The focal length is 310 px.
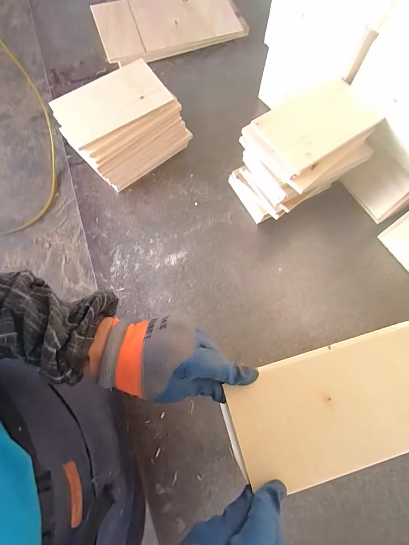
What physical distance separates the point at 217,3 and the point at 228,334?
90.7cm

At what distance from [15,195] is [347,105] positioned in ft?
4.823

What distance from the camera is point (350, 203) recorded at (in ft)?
2.139

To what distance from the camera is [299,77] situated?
699mm

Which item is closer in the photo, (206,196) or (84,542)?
(84,542)

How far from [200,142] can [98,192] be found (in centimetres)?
24.7

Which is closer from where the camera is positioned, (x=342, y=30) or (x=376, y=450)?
(x=376, y=450)

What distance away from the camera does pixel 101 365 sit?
0.318m

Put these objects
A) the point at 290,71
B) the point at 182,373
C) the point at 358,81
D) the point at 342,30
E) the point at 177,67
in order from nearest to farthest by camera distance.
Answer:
the point at 182,373, the point at 358,81, the point at 342,30, the point at 290,71, the point at 177,67

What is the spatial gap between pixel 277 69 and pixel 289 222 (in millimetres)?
353

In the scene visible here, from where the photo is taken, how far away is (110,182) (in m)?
0.566

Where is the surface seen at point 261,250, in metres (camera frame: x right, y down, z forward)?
(0.112, -0.044, 0.604)

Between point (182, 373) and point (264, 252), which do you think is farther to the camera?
point (264, 252)

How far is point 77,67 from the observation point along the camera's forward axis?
742 millimetres

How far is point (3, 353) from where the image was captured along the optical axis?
33.0 centimetres

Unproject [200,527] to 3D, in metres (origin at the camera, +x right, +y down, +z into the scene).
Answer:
(-0.004, 0.232, 0.280)

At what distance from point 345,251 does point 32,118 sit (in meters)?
1.851

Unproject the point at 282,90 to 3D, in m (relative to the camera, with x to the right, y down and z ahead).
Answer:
(0.183, -0.427, 0.723)

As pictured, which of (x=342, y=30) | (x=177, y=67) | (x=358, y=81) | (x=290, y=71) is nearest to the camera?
(x=358, y=81)

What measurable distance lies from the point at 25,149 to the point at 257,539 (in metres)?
1.834

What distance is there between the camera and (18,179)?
5.031 ft

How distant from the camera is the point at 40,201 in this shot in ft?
4.757

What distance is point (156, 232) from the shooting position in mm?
616
